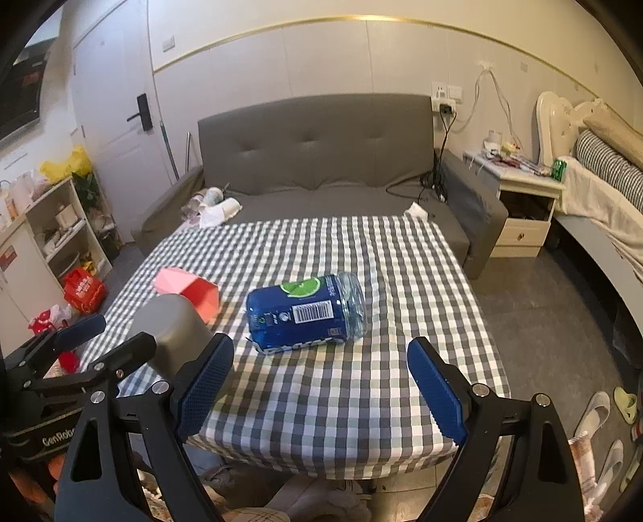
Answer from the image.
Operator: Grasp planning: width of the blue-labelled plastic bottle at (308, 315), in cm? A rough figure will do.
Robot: 6 centimetres.
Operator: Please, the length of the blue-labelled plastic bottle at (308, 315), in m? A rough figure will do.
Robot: 0.11 metres.
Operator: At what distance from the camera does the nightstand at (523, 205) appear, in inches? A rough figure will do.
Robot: 37 inches.
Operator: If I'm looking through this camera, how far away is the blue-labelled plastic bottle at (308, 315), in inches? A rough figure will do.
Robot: 8 inches.
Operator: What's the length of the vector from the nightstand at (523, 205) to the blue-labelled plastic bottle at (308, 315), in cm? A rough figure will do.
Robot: 135 centimetres.
